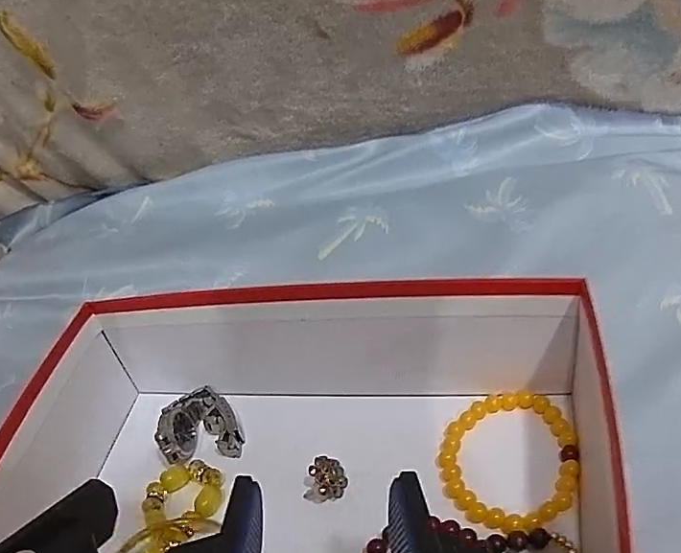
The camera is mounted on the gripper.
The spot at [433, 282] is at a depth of 9 in.
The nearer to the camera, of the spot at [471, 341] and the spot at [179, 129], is the spot at [471, 341].
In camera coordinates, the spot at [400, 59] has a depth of 15 in.
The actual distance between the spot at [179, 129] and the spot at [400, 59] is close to 7 in.
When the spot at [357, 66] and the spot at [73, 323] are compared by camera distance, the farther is the spot at [357, 66].
